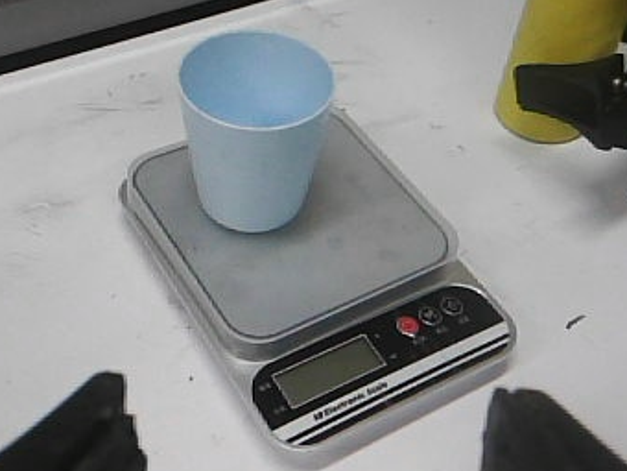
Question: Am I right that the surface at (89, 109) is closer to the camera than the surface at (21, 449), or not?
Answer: No

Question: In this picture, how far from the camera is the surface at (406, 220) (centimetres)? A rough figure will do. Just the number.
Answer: 49

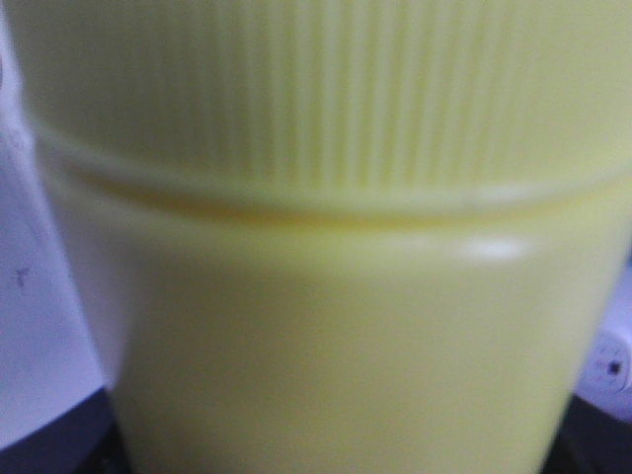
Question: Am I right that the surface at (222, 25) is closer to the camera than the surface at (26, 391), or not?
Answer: Yes

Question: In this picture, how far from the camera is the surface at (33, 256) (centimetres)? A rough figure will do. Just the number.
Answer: 24

